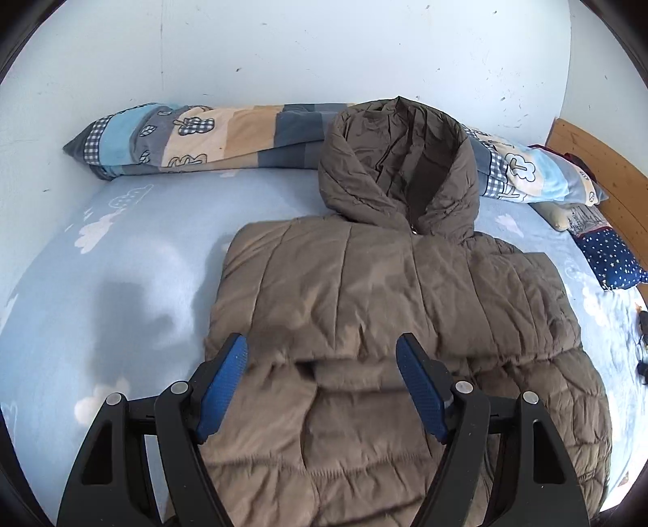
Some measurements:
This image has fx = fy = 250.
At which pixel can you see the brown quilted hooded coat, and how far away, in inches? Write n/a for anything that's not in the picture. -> 384,299, 7.6 in
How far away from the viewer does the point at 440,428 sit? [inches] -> 2.4
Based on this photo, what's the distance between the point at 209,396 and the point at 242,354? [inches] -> 1.5
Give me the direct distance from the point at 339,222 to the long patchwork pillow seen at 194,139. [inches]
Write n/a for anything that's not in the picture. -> 17.7
